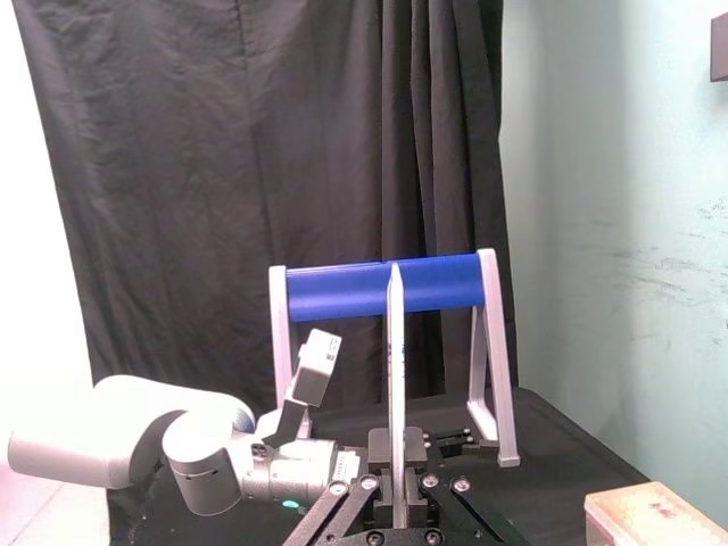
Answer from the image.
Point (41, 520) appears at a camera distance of 141 centimeters.
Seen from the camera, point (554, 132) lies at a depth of 109 centimeters.
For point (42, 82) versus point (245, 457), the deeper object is point (42, 82).
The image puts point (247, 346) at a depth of 134 centimeters.
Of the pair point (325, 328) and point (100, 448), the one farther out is point (325, 328).
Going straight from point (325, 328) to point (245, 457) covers 87 centimeters.
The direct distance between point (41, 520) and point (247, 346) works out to 88 centimeters.
